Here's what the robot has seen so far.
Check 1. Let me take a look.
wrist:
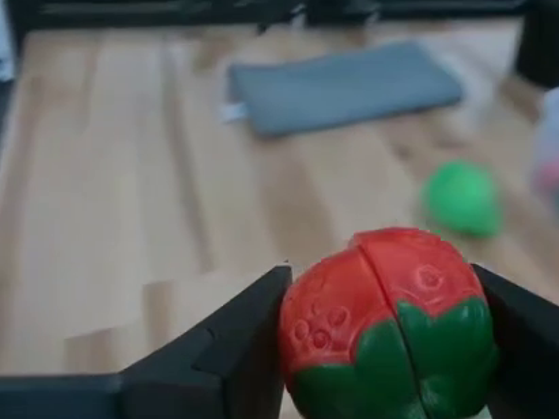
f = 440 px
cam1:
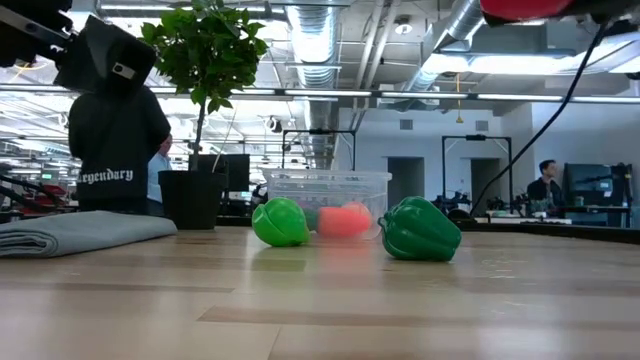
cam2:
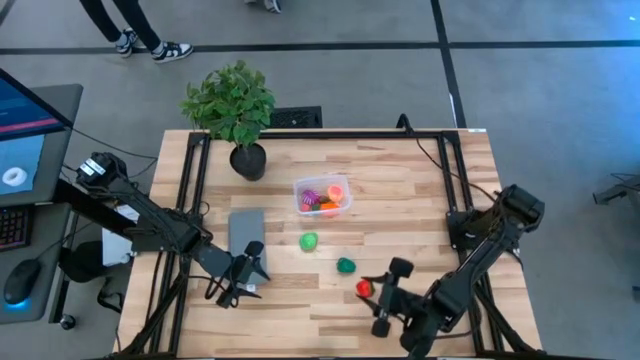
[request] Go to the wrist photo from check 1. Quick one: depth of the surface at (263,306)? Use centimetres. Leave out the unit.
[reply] 8.3
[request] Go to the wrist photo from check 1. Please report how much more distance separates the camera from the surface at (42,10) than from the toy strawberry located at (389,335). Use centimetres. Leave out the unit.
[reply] 44.9
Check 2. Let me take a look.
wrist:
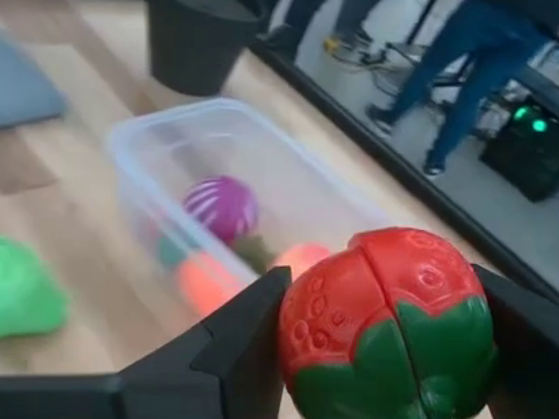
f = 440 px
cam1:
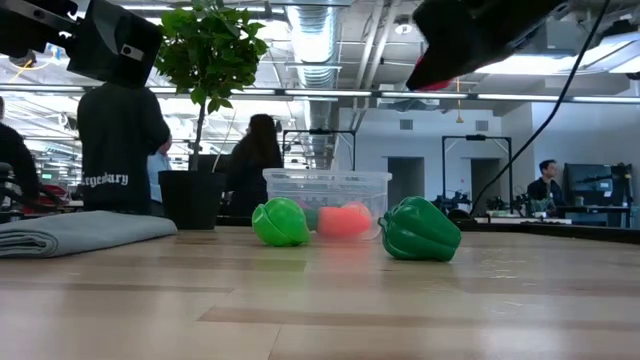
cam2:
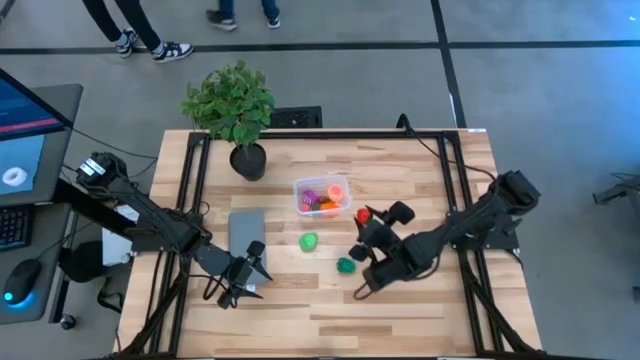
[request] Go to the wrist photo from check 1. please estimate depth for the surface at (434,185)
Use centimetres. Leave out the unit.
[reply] 32.2
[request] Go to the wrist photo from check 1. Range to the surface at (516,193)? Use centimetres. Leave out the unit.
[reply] 36.5
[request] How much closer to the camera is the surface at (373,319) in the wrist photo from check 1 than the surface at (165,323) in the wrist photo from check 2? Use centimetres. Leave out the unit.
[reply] 21.6
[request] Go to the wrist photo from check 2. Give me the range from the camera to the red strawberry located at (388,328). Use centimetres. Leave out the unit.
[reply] 7.2
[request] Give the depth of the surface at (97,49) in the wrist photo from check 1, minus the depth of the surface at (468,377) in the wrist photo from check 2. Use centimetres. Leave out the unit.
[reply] 42.6
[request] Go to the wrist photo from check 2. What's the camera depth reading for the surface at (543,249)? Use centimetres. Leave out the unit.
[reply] 220.0
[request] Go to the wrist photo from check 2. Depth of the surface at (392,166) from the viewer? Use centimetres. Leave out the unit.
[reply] 51.4
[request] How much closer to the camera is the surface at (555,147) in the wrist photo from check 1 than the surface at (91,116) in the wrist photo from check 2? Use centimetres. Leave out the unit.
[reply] 8.4
